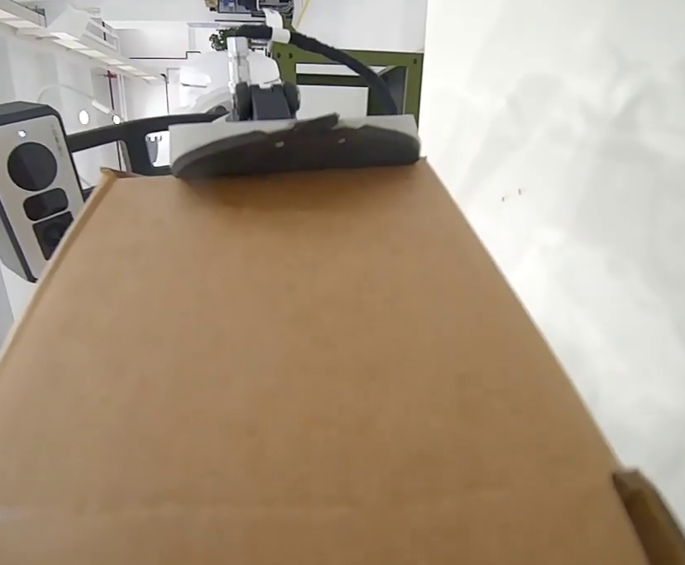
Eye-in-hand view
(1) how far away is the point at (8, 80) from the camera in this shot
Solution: Maybe 367 centimetres.
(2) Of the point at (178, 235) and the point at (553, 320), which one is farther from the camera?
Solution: The point at (553, 320) is further away.
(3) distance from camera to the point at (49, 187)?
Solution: Maybe 14 centimetres.
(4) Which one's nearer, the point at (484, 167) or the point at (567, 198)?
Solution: Pretty sure it's the point at (567, 198).
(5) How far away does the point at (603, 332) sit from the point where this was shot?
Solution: 28 centimetres.
